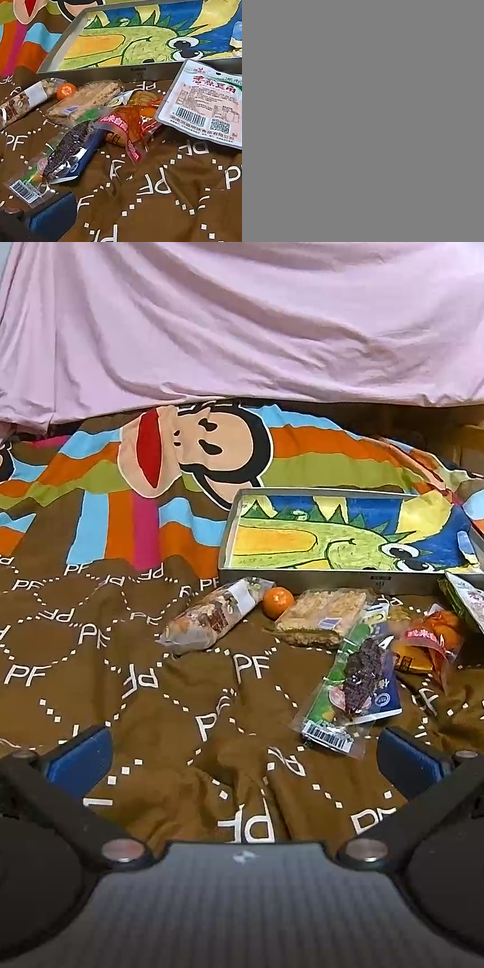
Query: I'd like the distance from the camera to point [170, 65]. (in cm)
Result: approximately 41.3 centimetres
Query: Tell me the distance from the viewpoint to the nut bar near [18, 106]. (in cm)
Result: approximately 41.1 centimetres
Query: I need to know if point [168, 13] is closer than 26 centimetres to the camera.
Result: no
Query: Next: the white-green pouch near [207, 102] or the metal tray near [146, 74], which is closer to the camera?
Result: the white-green pouch
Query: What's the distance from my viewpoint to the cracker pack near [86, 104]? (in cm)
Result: approximately 38.3 centimetres
